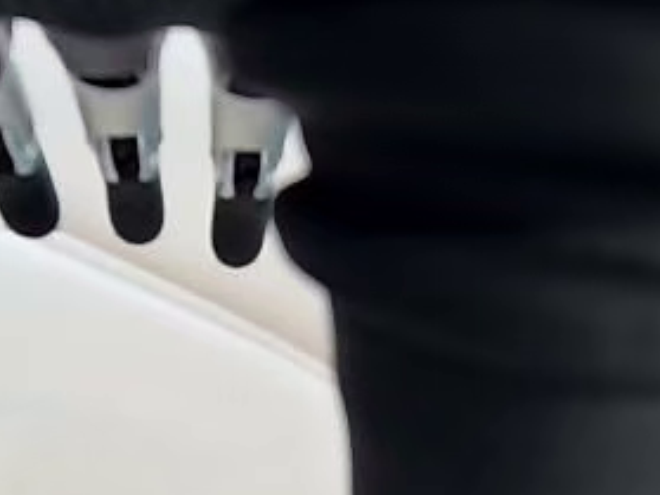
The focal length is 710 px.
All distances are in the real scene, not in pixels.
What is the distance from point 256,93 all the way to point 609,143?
27mm

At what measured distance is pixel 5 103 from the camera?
122mm

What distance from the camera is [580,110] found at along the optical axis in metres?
0.048

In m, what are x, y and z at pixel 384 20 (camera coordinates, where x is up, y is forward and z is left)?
(0.015, 0.052, -0.003)

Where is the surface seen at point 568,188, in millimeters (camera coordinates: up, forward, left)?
(3, 49, -15)

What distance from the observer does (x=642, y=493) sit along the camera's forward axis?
0.052m

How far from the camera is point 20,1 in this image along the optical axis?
0.072 m

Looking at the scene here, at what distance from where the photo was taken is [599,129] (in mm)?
48

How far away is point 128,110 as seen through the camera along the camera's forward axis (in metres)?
0.140

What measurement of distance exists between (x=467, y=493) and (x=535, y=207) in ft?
0.070

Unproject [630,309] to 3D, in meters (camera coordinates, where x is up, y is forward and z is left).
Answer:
(-0.004, 0.049, -0.019)

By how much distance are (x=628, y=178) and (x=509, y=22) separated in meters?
0.012

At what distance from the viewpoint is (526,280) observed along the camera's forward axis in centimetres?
4.9

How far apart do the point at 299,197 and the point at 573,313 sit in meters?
0.023

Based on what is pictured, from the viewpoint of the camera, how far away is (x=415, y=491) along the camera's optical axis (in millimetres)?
56

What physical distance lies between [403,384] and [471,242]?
12 millimetres

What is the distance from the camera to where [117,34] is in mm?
74
